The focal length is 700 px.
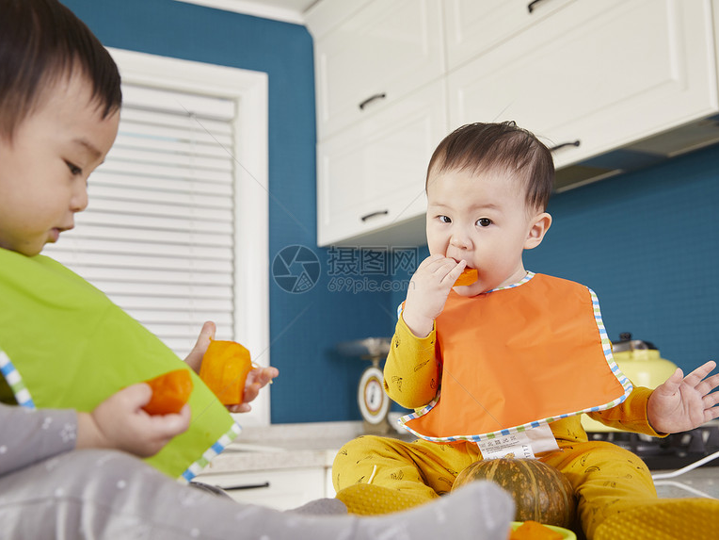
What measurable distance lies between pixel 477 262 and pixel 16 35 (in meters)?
0.60

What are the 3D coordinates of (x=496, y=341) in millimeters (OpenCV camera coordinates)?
(182, 95, 939)

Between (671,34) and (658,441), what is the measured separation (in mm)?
885

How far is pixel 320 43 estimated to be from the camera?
2894 millimetres

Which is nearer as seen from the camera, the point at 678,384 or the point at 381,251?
the point at 678,384

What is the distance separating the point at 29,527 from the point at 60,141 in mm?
340

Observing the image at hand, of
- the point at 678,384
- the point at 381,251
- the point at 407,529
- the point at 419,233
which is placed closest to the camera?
the point at 407,529

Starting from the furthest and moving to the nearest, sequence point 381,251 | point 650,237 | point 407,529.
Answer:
1. point 650,237
2. point 381,251
3. point 407,529

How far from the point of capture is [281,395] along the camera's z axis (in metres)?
2.76

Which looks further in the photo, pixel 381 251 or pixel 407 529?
pixel 381 251

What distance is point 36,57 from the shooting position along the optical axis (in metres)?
0.62

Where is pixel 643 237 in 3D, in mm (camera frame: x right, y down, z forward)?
(795, -92, 1988)

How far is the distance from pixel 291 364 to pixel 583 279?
119 cm

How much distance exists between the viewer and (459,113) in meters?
2.10

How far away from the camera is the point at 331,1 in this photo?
270 centimetres

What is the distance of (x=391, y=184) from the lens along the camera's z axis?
92.9 inches

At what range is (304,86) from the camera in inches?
115

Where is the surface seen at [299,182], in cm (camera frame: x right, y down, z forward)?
(-24, -36, 286)

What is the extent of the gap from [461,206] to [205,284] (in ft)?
6.30

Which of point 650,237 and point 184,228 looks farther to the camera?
point 184,228

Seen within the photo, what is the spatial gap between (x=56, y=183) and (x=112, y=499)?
32cm

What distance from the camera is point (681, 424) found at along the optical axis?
898 mm

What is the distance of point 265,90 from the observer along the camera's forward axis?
9.27ft
